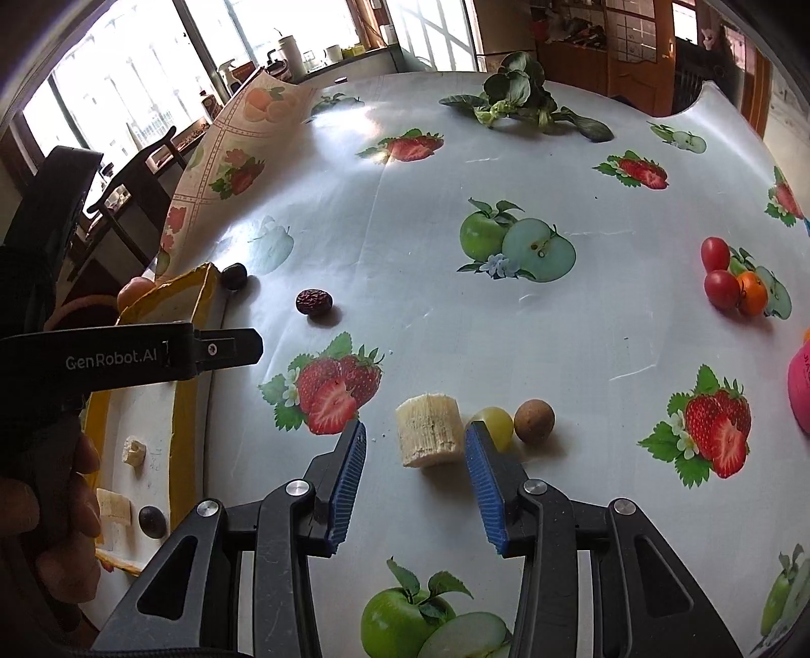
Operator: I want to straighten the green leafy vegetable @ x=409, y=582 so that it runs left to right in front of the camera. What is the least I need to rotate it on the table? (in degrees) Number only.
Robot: 60
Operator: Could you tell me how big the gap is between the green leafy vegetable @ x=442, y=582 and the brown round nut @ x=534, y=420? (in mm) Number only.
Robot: 77
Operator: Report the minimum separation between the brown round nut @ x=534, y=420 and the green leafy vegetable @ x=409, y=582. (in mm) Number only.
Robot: 88
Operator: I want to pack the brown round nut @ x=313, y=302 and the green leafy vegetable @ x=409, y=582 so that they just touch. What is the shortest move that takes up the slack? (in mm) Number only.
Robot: 173
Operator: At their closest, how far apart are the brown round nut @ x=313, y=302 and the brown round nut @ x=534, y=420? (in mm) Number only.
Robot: 152
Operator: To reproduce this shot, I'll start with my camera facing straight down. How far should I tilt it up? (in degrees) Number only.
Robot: 38
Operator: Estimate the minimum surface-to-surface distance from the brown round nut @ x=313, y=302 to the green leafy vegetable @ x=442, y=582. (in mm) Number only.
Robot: 189
